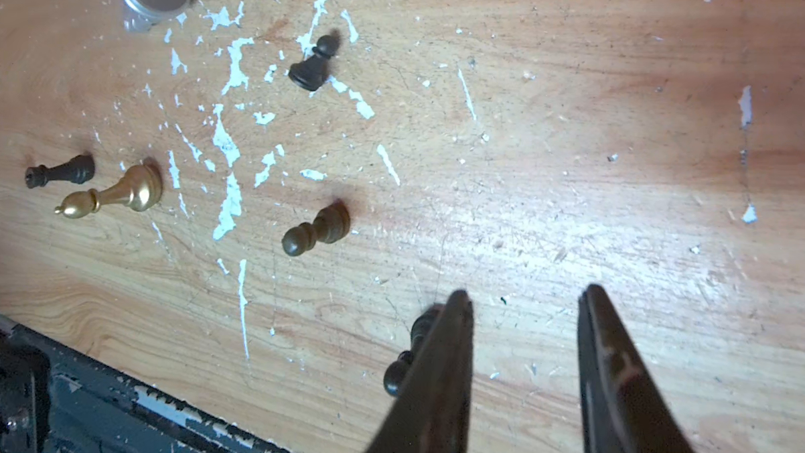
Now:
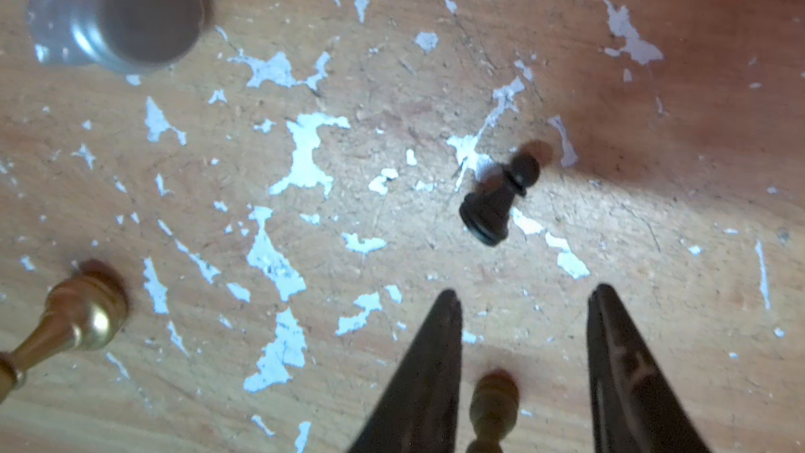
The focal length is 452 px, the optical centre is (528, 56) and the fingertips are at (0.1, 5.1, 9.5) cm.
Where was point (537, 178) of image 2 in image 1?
[338, 52]
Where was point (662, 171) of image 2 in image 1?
[400, 33]
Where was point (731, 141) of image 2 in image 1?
[431, 3]
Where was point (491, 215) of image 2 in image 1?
[306, 71]
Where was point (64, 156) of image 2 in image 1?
[139, 93]
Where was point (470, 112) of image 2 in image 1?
[305, 19]
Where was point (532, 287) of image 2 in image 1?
[347, 130]
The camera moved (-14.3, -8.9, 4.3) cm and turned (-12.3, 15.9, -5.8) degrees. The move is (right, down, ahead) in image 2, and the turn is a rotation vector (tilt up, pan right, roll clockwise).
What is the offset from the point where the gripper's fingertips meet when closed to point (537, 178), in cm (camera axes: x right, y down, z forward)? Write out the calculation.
In image 1: (338, 52)
Lens distortion: small
Corrected for the turn = (338, 52) rotated by (12.3, -15.9, 5.8) degrees = (163, -88)
Disparity in x = 163 − 537 = -374 px
Pixels from centre = 163 − 528 = -365 px
Depth = (focal length × move right − pixels from centre × move ahead) ÷ disparity = (452 × (-14.3) − (-365) × 4.3) ÷ (-374) = (-6463.6 − (-1569.5)) ÷ (-374) = -4894.1 ÷ (-374) = 13.1 cm
Right of the camera ≈ 0.3 cm
Down from the camera ≈ 3.3 cm
Offset = (right, down, depth) − fingertips = (0.3, 3.3, 13.1) − (0.1, 5.1, 9.5) = (0.2, -1.8, 3.6) cm
Between the fingers? no
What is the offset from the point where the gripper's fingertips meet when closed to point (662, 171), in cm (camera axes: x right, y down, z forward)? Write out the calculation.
In image 1: (400, 33)
Lens distortion: small
Corrected for the turn = (400, 33) rotated by (12.3, -15.9, 5.8) degrees = (249, -100)
Disparity in x = 249 − 662 = -413 px
Pixels from centre = 249 − 528 = -279 px
Depth = (focal length × move right − pixels from centre × move ahead) ÷ disparity = (452 × (-14.3) − (-279) × 4.3) ÷ (-413) = (-6463.6 − (-1199.7)) ÷ (-413) = -5263.9 ÷ (-413) = 12.7 cm
Right of the camera ≈ 3.8 cm
Down from the camera ≈ 3.0 cm
Offset = (right, down, depth) − fingertips = (3.8, 3.0, 12.7) − (0.1, 5.1, 9.5) = (3.7, -2.1, 3.2) cm
Between the fingers? no
